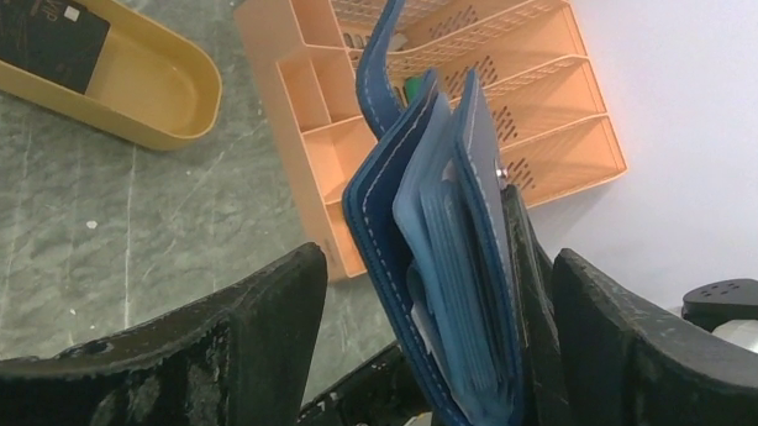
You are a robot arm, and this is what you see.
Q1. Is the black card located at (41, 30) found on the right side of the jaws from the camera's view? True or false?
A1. False.

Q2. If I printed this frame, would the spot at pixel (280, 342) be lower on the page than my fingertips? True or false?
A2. True.

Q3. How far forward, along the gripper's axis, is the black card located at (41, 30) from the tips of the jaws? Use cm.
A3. 26.7 cm.

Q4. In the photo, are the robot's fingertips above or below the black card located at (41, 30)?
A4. Below.

